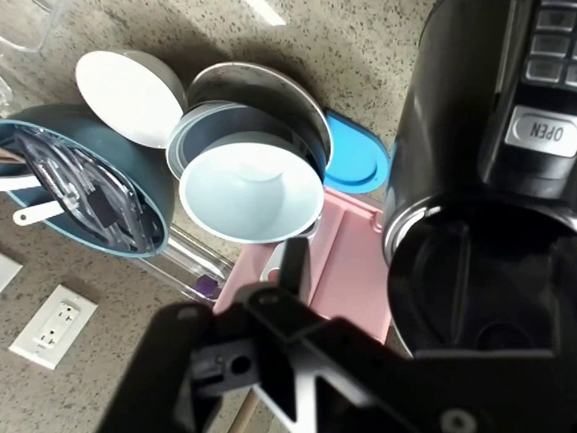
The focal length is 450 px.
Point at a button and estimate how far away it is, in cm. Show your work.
Pixel: (551, 44)
Edges: (532, 43), (567, 47)
Size in pixels = sqrt((567 - 532)**2 + (47 - 43)**2) = 35 px
Real size ~ 1.4 cm
Depth = focal length * real size / size in pixels = 450 * 1.4 / 35 = 18.0 cm
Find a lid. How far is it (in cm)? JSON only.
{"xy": [359, 170], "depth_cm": 56.4}
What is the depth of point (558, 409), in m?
0.08
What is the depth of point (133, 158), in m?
0.55
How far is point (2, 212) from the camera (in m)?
0.72
